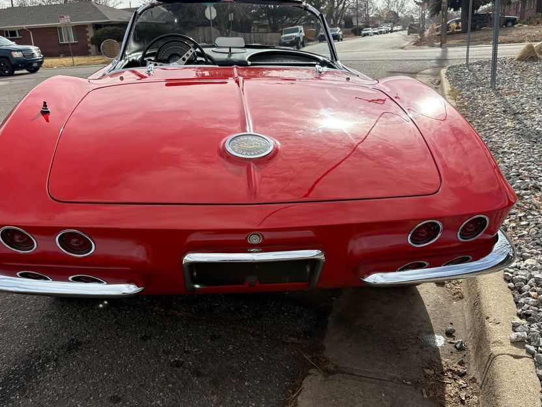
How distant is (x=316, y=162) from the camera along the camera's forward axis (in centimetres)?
181

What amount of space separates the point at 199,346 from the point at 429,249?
3.62 ft

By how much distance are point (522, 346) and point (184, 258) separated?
54.6 inches

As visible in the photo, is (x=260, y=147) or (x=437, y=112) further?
(x=437, y=112)

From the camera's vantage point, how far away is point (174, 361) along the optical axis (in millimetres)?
2076

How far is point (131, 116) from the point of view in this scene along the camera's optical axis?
81.0 inches

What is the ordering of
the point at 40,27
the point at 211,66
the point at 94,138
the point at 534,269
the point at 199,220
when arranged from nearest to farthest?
the point at 199,220, the point at 94,138, the point at 534,269, the point at 211,66, the point at 40,27

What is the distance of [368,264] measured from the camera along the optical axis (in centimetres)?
172

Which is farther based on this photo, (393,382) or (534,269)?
(534,269)

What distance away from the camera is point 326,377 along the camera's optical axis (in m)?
2.01

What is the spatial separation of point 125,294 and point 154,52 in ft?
7.97

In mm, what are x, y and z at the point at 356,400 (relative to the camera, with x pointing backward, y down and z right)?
(-1883, 774, 334)

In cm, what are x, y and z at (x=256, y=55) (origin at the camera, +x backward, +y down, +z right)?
(-321, -98, -10)

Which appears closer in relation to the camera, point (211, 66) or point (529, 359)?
point (529, 359)

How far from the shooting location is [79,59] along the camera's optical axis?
34.0 meters

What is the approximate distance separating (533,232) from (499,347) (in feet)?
3.94

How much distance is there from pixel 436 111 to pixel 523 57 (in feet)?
35.6

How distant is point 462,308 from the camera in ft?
8.32

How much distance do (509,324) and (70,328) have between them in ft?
6.54

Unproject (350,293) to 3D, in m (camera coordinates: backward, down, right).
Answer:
(-2.68, 0.50, 0.44)

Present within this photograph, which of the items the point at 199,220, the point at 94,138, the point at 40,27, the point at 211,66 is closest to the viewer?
the point at 199,220

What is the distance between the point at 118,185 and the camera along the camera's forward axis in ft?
5.57

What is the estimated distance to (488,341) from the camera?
2.02 metres
